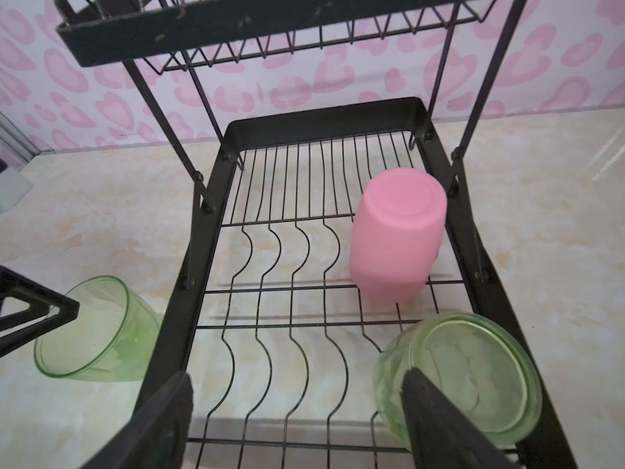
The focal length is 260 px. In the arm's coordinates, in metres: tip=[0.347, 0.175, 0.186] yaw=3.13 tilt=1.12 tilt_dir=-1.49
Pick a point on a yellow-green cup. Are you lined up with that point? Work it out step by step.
Yellow-green cup: at (469, 373)
Going straight down, the gripper lands at: (327, 422)
Error right in the picture ≈ 0.087 m
Error up in the picture ≈ 0.013 m
Picture right, in the arm's axes = (cos(yaw), sin(yaw)) = (cos(3.13), sin(3.13)) = (-1.000, 0.012)
Picture up, in the arm's axes = (-sin(yaw), cos(yaw)) = (-0.012, -1.000)
Move = error right × picture right + error up × picture up = 0.087 × (-1.000, 0.012) + 0.013 × (-0.012, -1.000) = (-0.087, -0.012) m
Target = tip + move = (0.347, 0.175) + (-0.087, -0.012) = (0.260, 0.163) m
Length of the move = √((-0.087)² + (-0.012)²) = 0.088 m
Lined up (within 0.02 m)? 0.088 ≥ 0.02, so no
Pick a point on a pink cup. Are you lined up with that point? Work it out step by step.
Pink cup: at (396, 239)
Going straight down, the gripper lands at: (327, 422)
Error right in the picture ≈ 0.067 m
Error up in the picture ≈ 0.097 m
Picture right, in the arm's axes = (cos(yaw), sin(yaw)) = (cos(3.13), sin(3.13)) = (-1.000, 0.012)
Picture up, in the arm's axes = (-sin(yaw), cos(yaw)) = (-0.012, -1.000)
Move = error right × picture right + error up × picture up = 0.067 × (-1.000, 0.012) + 0.097 × (-0.012, -1.000) = (-0.068, -0.096) m
Target = tip + move = (0.347, 0.175) + (-0.068, -0.096) = (0.279, 0.079) m
Length of the move = √((-0.068)² + (-0.096)²) = 0.118 m
Lined up (within 0.02 m)? 0.118 ≥ 0.02, so no
